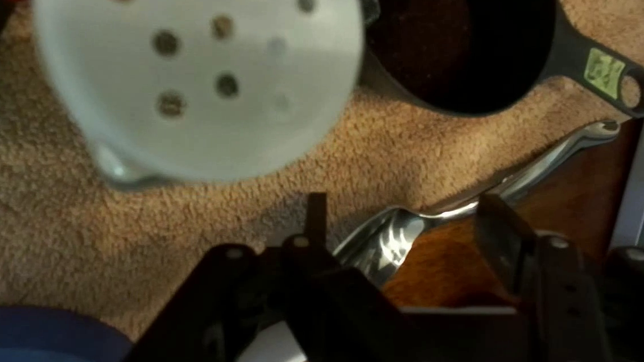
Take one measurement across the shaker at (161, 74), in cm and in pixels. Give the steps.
Actual span ≈ 3.9 cm
Edges: (45, 74), (358, 74)
Span in pixels = 358 - 45 = 313 px
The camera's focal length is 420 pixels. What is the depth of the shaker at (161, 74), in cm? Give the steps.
Distance = focal length * actual span / span in pixels = 420 * 3.9 / 313 = 5.2 cm
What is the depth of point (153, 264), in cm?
14.9
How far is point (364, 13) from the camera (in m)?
0.154
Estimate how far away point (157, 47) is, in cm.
5.0
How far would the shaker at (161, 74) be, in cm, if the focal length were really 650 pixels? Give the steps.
Distance = focal length * actual span / span in pixels = 650 * 3.9 / 313 = 8.1 cm
